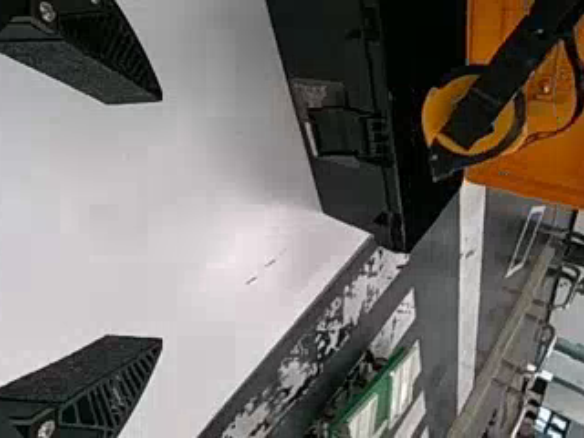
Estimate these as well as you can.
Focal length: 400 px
Checking: how far is the spot at pixel column 334, row 31 from my camera right now? Use cm. Leave out the unit.
37

What distance is the spot at pixel column 435, row 267 from the camera at? Use cm. Leave out the unit.
322

I'm trying to figure out if the spot at pixel column 331, row 106 or the spot at pixel column 451, row 243 is closer to the camera. Which?
spot at pixel column 331, row 106

